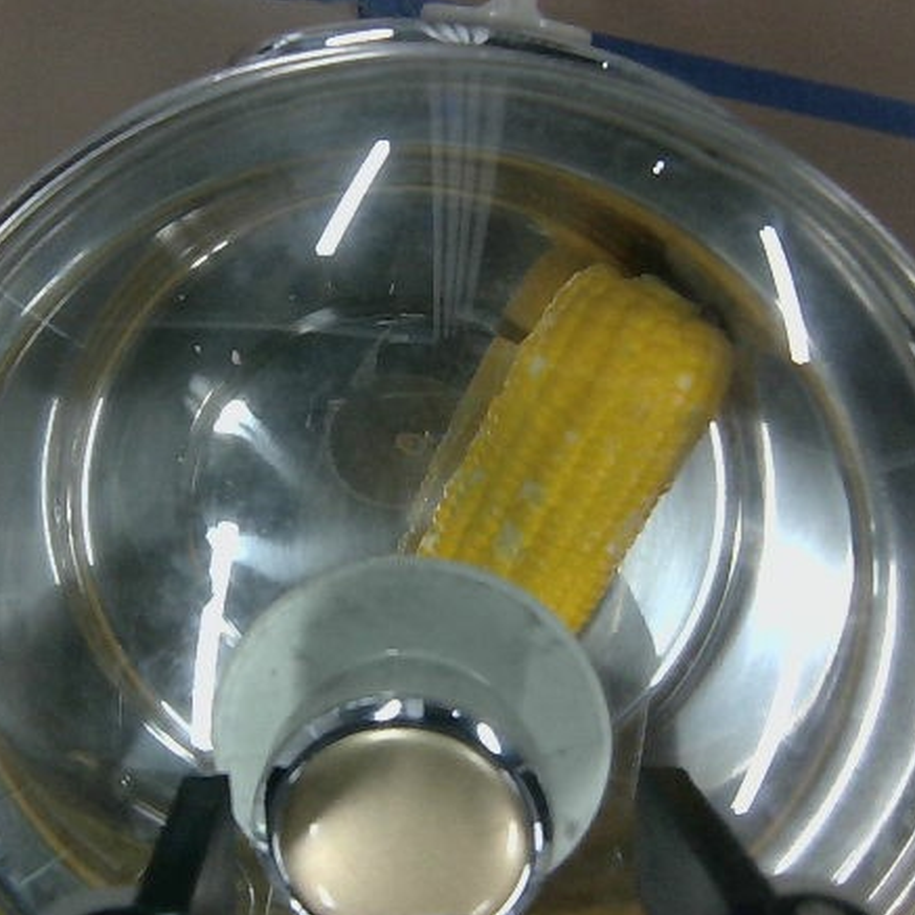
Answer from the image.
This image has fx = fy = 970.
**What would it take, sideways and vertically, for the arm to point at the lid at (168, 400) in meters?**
left by 0.068, up by 0.066

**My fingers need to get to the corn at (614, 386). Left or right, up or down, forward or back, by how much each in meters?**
right by 0.047, up by 0.071, forward by 0.073

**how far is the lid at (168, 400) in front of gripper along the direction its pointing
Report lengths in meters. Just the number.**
0.126

